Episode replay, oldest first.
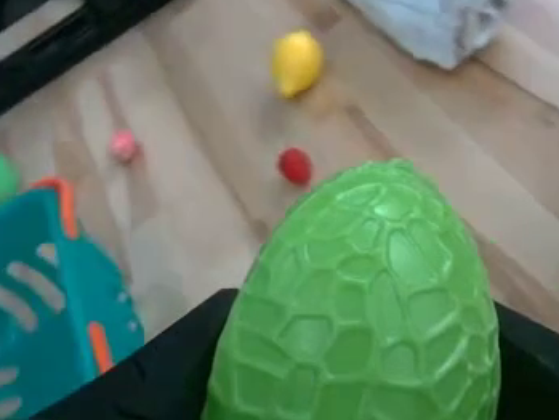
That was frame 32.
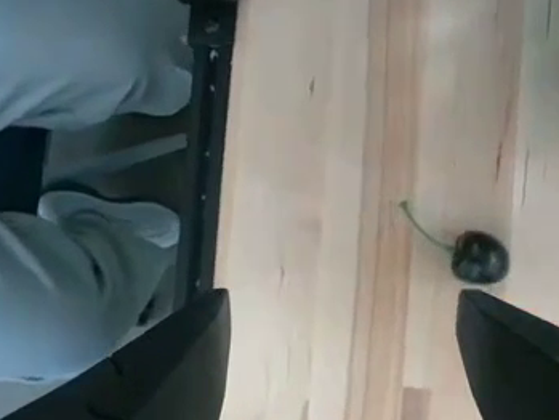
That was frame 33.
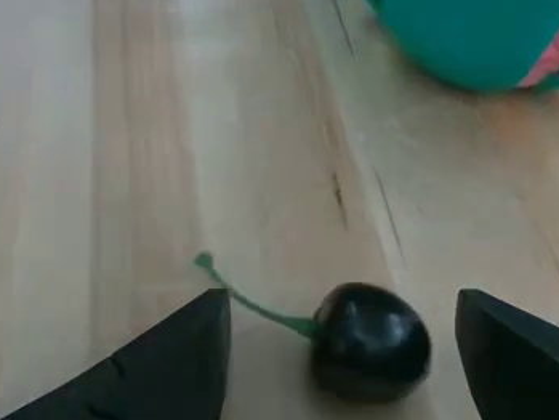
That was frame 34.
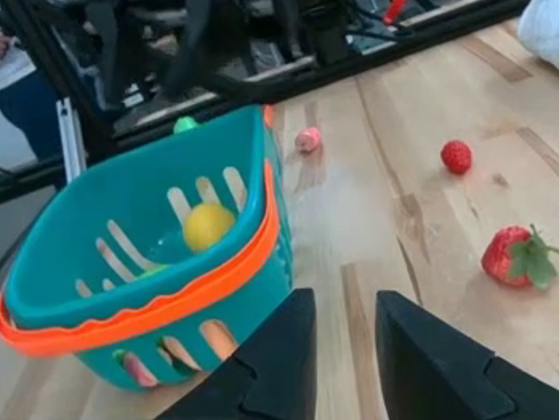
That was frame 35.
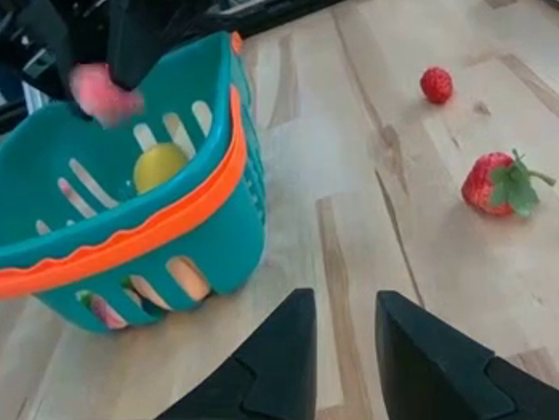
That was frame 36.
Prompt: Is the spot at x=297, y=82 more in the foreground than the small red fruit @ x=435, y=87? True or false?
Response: False.

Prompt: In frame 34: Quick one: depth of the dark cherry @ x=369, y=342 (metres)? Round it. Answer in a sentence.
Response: Looking through the camera, the dark cherry @ x=369, y=342 is about 0.10 m away.

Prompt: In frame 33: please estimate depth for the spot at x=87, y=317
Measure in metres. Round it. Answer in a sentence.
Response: Judging by eye, the spot at x=87, y=317 is 0.64 m from the camera.

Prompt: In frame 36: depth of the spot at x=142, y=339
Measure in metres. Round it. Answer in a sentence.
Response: Judging by eye, the spot at x=142, y=339 is 0.31 m from the camera.

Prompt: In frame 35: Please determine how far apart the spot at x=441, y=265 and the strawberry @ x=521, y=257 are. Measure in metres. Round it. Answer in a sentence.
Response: The 3D distance between the spot at x=441, y=265 and the strawberry @ x=521, y=257 comes to 0.06 m.

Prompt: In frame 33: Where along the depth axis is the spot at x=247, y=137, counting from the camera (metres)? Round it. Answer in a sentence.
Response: The distance between the lens and the spot at x=247, y=137 is 0.27 m.

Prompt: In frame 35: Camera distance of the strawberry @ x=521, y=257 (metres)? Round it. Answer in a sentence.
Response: Judging by eye, the strawberry @ x=521, y=257 is 0.27 m from the camera.

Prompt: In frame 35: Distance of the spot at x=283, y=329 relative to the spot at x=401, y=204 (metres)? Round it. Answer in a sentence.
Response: In the real scene, the spot at x=401, y=204 and the spot at x=283, y=329 are separated by 0.34 m, point to point.

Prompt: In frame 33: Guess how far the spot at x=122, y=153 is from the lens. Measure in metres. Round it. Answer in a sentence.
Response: The distance between the lens and the spot at x=122, y=153 is 1.00 m.

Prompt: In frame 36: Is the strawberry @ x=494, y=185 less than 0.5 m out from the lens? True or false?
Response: True.

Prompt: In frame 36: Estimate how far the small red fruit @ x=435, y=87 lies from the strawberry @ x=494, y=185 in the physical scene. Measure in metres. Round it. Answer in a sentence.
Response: The strawberry @ x=494, y=185 and the small red fruit @ x=435, y=87 sit about 0.15 m from each other.

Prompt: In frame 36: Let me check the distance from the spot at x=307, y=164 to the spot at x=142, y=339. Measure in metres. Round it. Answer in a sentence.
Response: In the real scene, the spot at x=307, y=164 and the spot at x=142, y=339 are separated by 0.17 m, point to point.

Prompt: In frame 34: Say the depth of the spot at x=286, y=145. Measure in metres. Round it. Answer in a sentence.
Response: The estimated depth of the spot at x=286, y=145 from the camera is 0.15 m.

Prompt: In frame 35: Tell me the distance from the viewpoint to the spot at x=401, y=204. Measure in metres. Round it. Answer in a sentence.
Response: Seen from the camera, the spot at x=401, y=204 lies at a depth of 0.40 m.

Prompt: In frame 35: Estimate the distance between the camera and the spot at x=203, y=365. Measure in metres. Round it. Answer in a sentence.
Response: Judging by eye, the spot at x=203, y=365 is 0.31 m from the camera.

